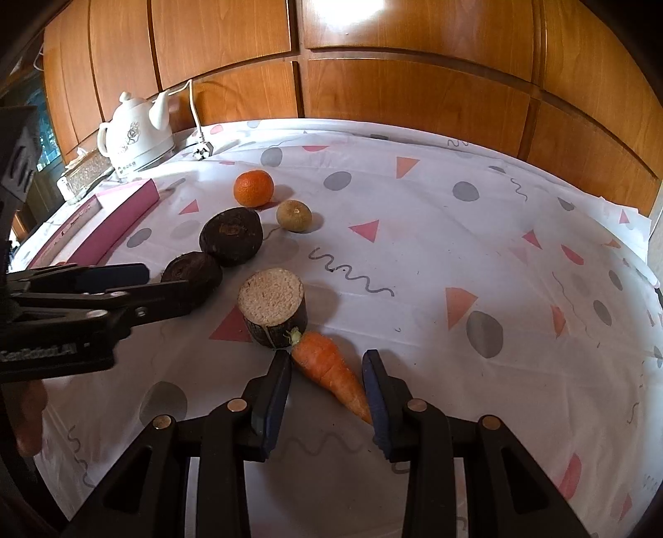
Given the location of the white kettle at x=135, y=133, the move that brings the carrot at x=332, y=371 there in camera terms is 36.8 cm left, 33.6 cm up and 20.5 cm forward.
the small brown fruit at x=294, y=215 is the destination; in depth from the camera, the carrot at x=332, y=371 goes farther
Left/right direction to push the small brown fruit at x=294, y=215 to the white kettle at x=135, y=133: left.
Sliding the white kettle at x=135, y=133 over to the small brown fruit at x=294, y=215 would move it in the image in this vertical direction: down.
